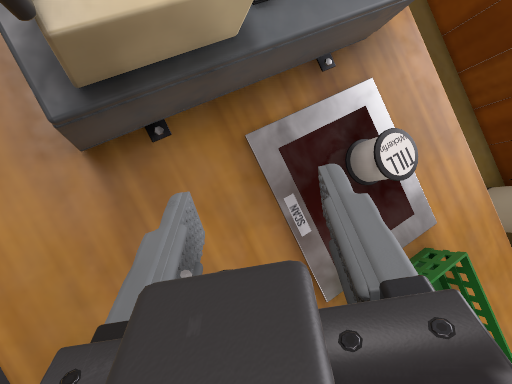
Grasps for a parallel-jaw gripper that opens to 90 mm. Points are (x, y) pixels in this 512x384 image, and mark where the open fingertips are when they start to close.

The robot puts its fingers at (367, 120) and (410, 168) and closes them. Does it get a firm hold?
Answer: Yes

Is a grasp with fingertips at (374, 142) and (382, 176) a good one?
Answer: No

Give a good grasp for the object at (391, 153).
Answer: [[370, 126], [386, 191]]

